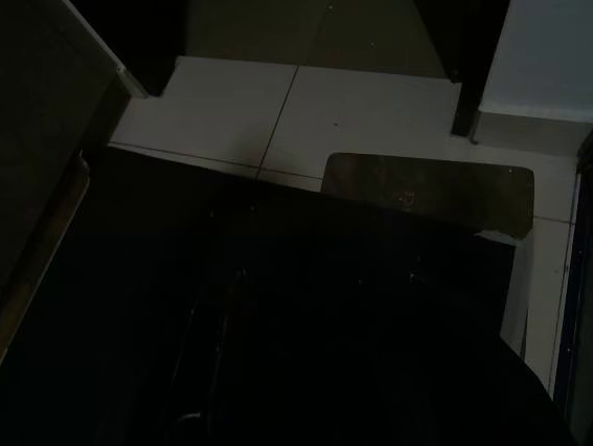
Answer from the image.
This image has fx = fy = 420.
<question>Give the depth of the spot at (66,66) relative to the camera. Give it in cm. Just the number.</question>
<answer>81.3</answer>
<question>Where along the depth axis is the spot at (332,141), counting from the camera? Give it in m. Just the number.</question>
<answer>0.865</answer>
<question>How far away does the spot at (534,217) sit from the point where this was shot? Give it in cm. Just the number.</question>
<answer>72.5</answer>
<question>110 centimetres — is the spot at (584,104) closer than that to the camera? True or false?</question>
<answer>true</answer>
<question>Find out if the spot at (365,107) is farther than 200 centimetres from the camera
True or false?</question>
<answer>false</answer>
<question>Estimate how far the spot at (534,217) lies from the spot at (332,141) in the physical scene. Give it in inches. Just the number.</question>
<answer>15.6</answer>
